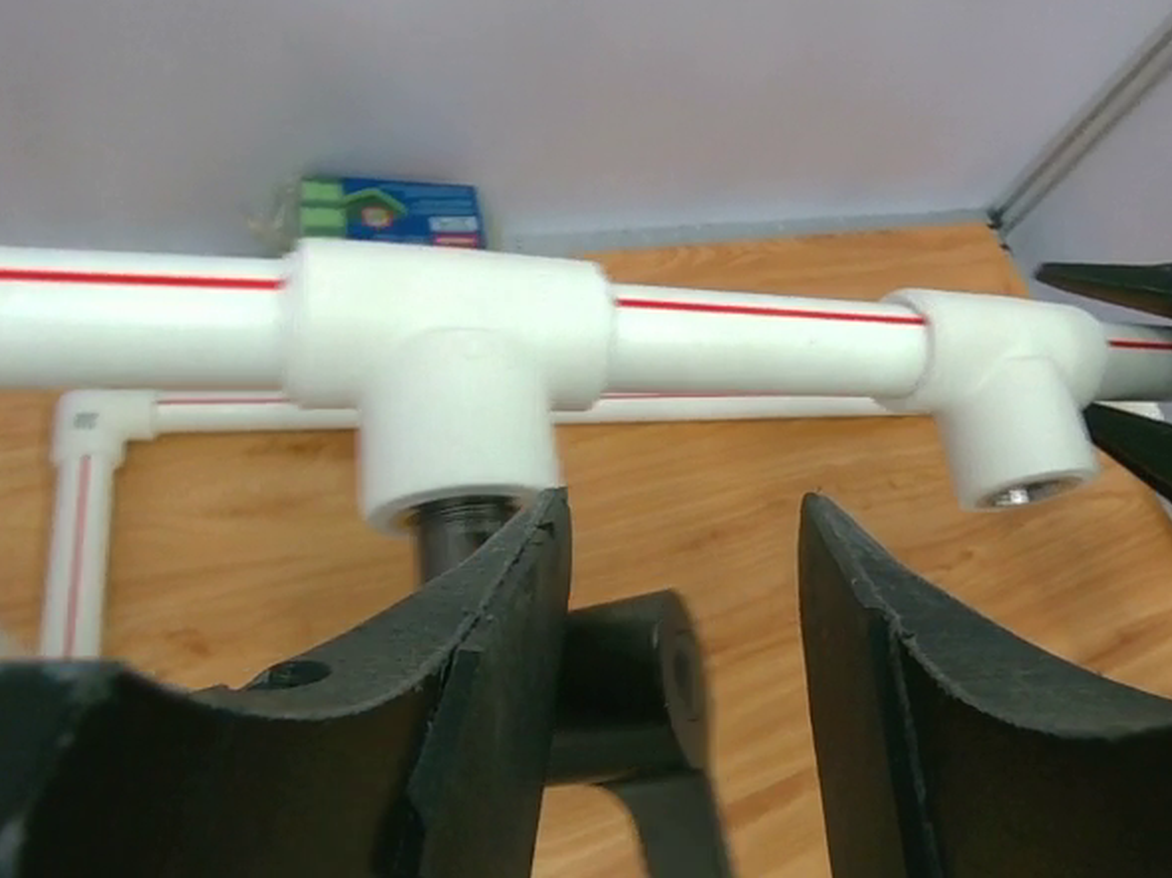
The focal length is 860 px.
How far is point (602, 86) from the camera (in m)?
0.608
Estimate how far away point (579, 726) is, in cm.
12.8
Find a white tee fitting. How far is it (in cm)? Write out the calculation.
Position in the image: (1016, 366)
Endpoints: (982, 509), (999, 297)
Size in pixels = √((999 - 982)² + (509 - 297)²) = 213 px
Actual size ≈ 5.7 cm
Depth = focal length · actual size / size in pixels = 860 · 5.7 / 213 = 23.0 cm
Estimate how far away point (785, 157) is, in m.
0.764
